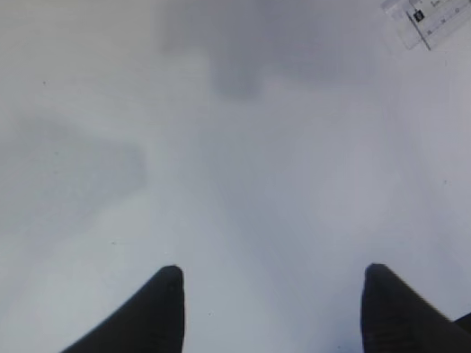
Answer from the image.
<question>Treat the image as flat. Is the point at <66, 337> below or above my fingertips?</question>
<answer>below</answer>
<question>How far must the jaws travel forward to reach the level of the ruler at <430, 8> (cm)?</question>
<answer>approximately 17.0cm</answer>
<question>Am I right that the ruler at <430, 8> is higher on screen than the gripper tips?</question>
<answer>yes</answer>
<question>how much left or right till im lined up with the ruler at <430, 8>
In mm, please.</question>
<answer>right: 90mm</answer>
